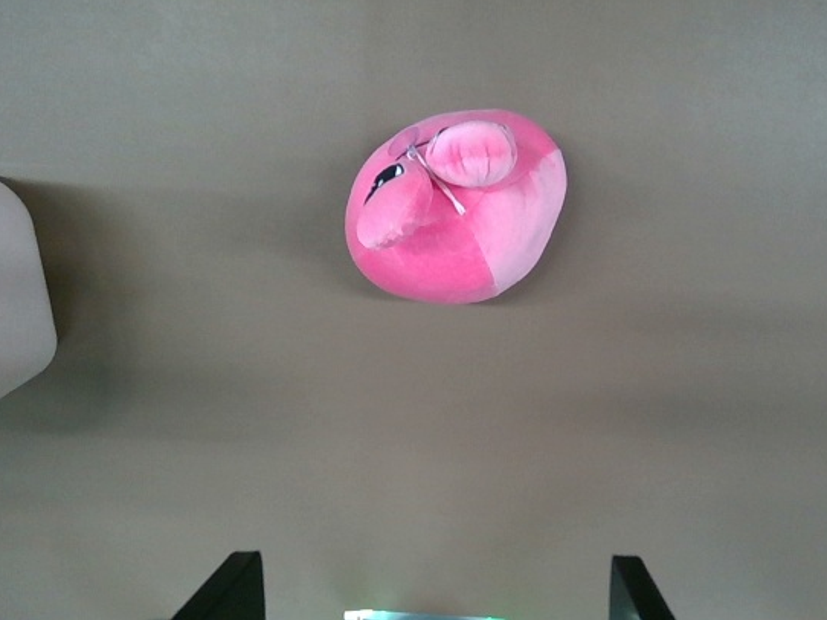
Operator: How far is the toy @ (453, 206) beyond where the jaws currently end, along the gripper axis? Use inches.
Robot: The toy @ (453, 206): 9.6 inches.
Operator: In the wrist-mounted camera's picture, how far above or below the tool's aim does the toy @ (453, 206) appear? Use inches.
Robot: 5.1 inches up relative to the gripper axis.
